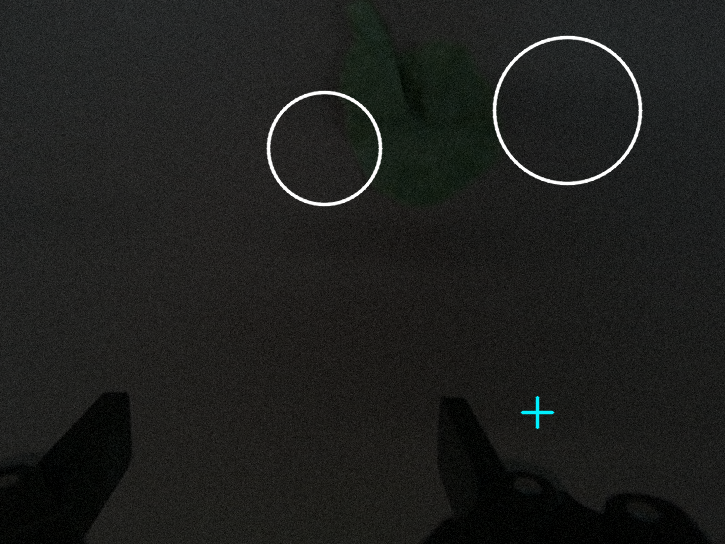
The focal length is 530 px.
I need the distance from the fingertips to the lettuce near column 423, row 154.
24.8 centimeters

